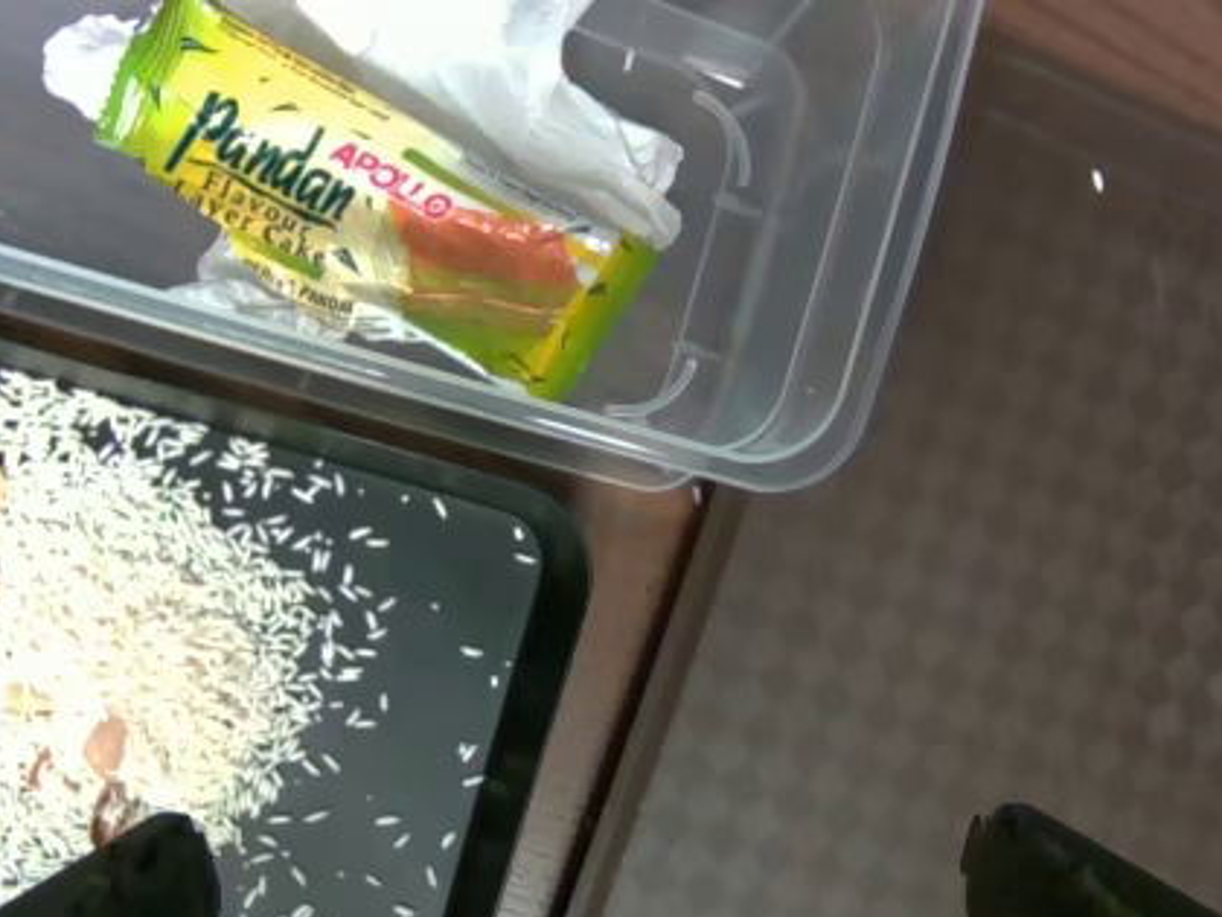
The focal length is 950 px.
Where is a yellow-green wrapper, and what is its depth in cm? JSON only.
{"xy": [373, 219], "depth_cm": 24.7}
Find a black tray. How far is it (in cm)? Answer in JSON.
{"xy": [490, 598], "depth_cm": 28.9}
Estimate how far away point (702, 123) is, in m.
0.285
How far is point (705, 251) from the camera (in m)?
0.288
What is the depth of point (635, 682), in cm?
29.5
